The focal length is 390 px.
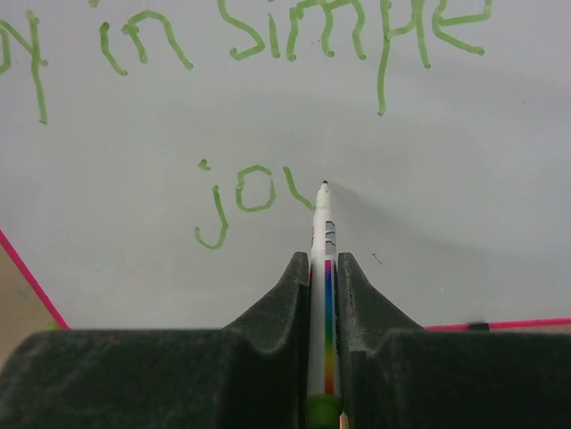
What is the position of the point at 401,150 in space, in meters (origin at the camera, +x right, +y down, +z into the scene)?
(0.060, -0.033, 0.196)

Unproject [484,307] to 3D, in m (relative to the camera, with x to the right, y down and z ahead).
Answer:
(0.132, 0.061, 0.243)

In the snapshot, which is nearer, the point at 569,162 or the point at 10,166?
the point at 569,162

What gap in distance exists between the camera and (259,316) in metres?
0.086

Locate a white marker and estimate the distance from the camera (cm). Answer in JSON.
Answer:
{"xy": [324, 219], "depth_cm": 16.8}

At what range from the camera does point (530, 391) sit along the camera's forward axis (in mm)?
29

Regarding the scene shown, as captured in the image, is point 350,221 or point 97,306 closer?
point 350,221

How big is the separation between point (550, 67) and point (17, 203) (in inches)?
11.58

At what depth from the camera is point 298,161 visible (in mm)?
207

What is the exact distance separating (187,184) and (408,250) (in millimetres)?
134

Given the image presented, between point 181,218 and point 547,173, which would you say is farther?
point 181,218

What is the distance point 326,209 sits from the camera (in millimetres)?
180

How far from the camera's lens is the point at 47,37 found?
7.49 inches

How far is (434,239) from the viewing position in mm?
222

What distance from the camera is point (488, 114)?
17.9 centimetres

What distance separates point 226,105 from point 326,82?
0.167ft

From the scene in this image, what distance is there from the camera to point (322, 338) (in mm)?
97
